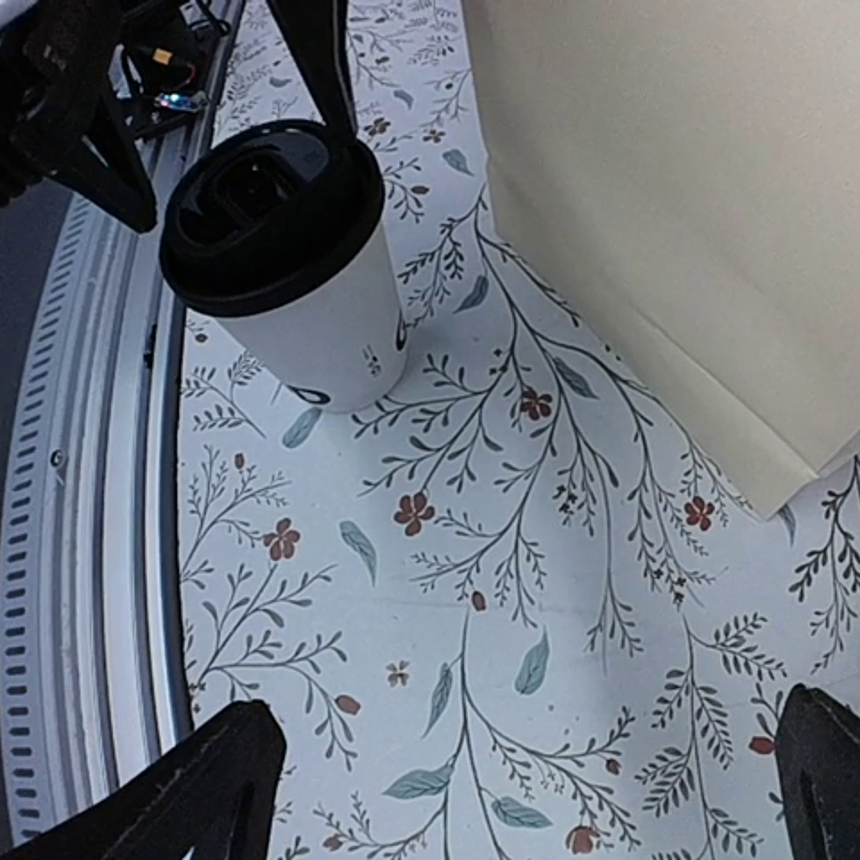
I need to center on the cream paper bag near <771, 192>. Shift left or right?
right

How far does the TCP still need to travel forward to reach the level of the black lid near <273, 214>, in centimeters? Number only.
13.3

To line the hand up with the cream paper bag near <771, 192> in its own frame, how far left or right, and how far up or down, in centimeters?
right 6.3, up 8.2

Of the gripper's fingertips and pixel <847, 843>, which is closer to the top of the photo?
The gripper's fingertips.

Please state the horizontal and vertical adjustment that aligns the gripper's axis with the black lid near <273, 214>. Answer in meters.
left 0.081, up 0.073

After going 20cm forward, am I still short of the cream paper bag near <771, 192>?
No.

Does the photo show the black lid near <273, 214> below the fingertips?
No.

